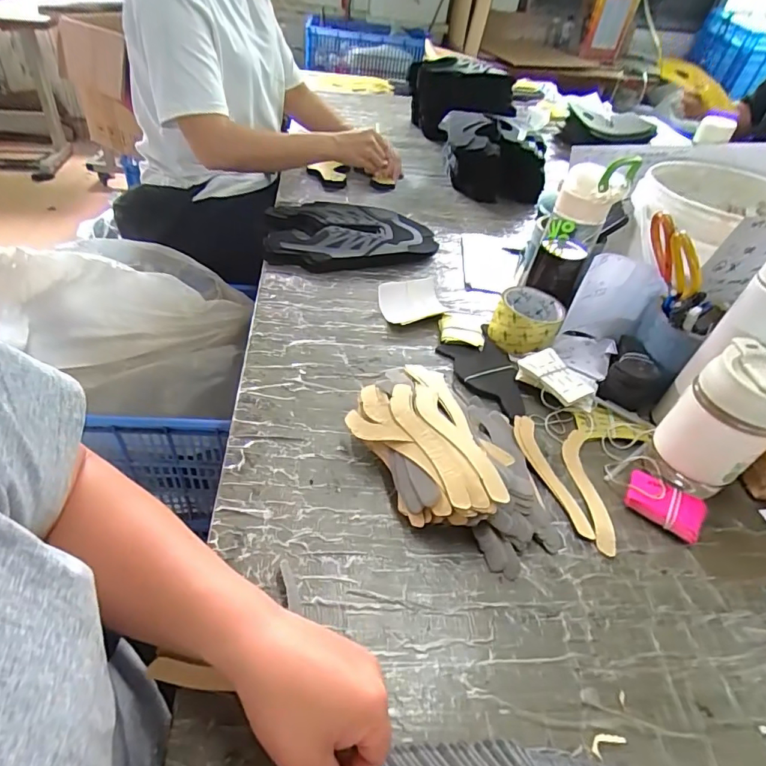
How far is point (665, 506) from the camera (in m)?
0.479
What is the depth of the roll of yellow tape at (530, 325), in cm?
67.3
